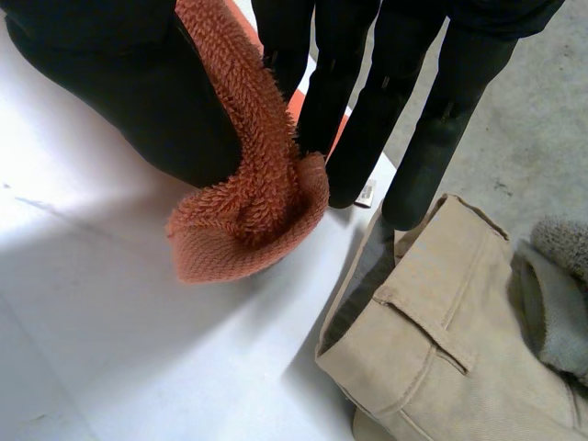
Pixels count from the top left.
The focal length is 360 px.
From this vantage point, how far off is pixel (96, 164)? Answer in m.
0.188 m
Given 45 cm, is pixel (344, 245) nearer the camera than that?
yes
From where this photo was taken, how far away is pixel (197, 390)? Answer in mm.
162 mm
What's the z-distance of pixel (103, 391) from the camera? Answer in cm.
13.7 cm
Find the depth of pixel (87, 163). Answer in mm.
185 mm
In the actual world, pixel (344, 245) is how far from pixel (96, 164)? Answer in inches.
8.1 in
